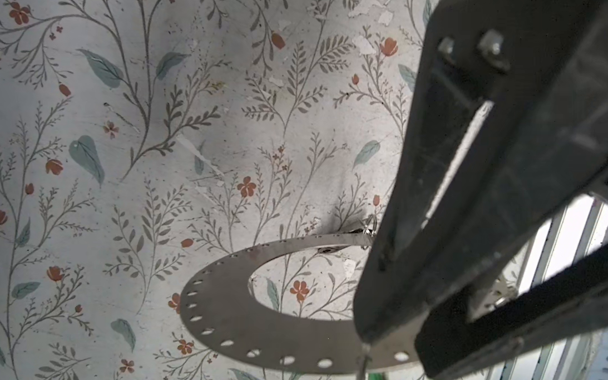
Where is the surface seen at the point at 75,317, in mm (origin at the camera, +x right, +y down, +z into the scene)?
(-177, 95, 321)

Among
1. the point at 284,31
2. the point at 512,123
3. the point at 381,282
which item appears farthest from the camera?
the point at 284,31

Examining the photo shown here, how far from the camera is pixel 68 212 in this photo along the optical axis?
0.307 m

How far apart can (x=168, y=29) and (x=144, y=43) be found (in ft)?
0.062

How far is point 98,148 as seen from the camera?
11.68 inches

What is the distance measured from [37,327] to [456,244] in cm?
36.2

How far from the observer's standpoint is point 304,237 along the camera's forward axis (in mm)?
298

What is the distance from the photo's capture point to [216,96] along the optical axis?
0.285 meters

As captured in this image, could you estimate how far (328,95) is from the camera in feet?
0.917

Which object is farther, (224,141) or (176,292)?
(176,292)

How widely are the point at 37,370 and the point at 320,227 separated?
0.831 ft

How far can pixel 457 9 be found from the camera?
0.077 m

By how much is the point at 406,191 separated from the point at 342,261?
0.218 meters

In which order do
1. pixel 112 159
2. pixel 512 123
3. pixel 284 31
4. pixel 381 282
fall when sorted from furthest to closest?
pixel 112 159 → pixel 284 31 → pixel 381 282 → pixel 512 123

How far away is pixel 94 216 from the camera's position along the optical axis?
1.003 ft

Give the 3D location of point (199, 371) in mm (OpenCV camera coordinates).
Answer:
(-84, 143, 324)

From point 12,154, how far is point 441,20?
32.2cm

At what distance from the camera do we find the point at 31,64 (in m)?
0.290

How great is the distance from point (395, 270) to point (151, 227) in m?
0.264

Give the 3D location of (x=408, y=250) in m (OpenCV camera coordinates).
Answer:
(0.022, 0.012, 0.074)

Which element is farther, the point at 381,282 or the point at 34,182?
the point at 34,182

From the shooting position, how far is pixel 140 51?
28.3cm

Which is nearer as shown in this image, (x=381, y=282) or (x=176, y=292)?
(x=381, y=282)
